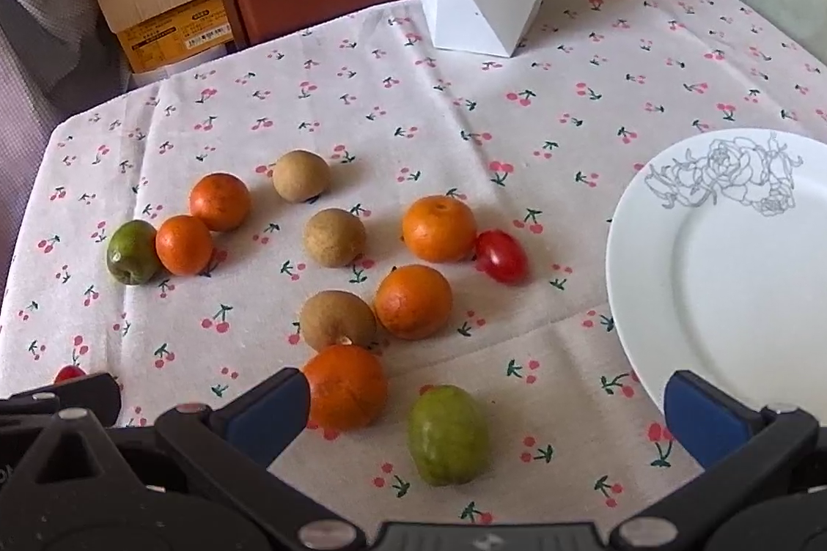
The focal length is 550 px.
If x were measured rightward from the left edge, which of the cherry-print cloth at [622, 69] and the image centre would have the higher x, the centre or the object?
the object
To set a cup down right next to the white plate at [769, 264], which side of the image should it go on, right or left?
right
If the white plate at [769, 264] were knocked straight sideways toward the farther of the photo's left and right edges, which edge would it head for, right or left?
left
